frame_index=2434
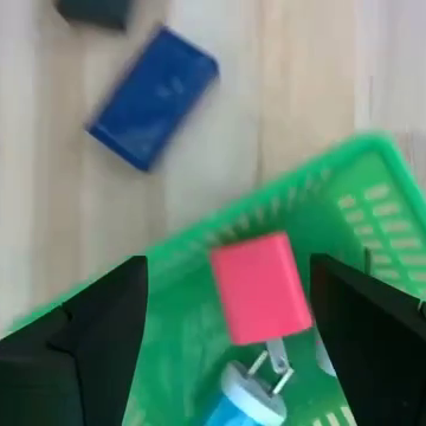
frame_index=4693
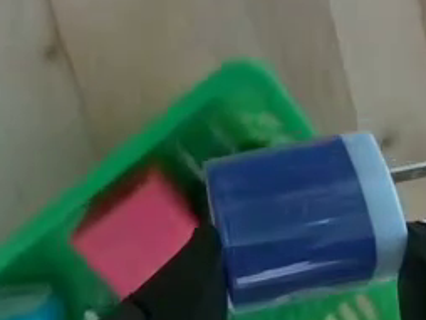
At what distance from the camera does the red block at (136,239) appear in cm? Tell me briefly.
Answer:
Depth: 16.0 centimetres.
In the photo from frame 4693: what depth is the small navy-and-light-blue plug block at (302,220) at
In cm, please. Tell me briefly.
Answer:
10.0 centimetres.
